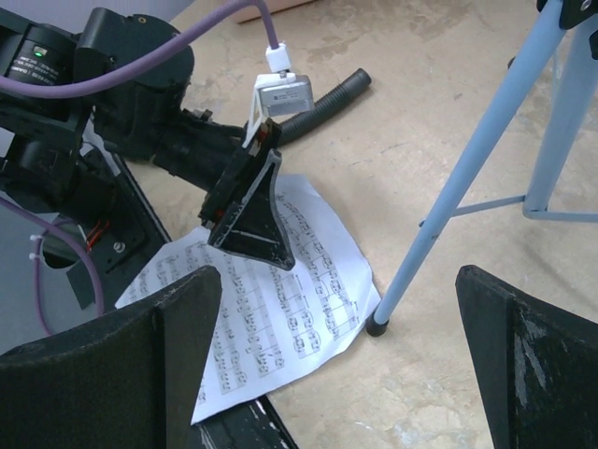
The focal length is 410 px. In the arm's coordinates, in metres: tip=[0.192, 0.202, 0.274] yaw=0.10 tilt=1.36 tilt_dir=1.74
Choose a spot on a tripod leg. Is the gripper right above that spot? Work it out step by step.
Tripod leg: pixel (546, 35)
Where the gripper would land: (419, 366)
Error right in the image ≈ 0.090 m
Error up in the image ≈ 0.094 m
Image right, in the arm's axes = (cos(yaw), sin(yaw)) = (cos(0.10), sin(0.10)) = (0.995, 0.100)
Image up, in the arm's axes = (-sin(yaw), cos(yaw)) = (-0.100, 0.995)
Move = error right * image right + error up * image up = 0.090 * (0.995, 0.100) + 0.094 * (-0.100, 0.995) = (0.080, 0.103) m
Goal = tip + move = (0.192, 0.202) + (0.080, 0.103) = (0.272, 0.305) m
Distance to move = sqrt(0.080^2 + 0.103^2) = 0.130 m
Lined up (within 0.02 m)? 0.130 >= 0.02, so no
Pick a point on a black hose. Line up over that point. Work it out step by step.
Black hose: pixel (350, 89)
Where the gripper would land: (419, 366)
Error right in the image ≈ -0.052 m
Error up in the image ≈ 0.314 m
Image right, in the arm's axes = (cos(yaw), sin(yaw)) = (cos(0.10), sin(0.10)) = (0.995, 0.100)
Image up, in the arm's axes = (-sin(yaw), cos(yaw)) = (-0.100, 0.995)
Move = error right * image right + error up * image up = -0.052 * (0.995, 0.100) + 0.314 * (-0.100, 0.995) = (-0.083, 0.307) m
Goal = tip + move = (0.192, 0.202) + (-0.083, 0.307) = (0.109, 0.509) m
Distance to move = sqrt((-0.083)^2 + 0.307^2) = 0.318 m
Lined up before the move (within 0.02 m)? 0.318 >= 0.02, so no
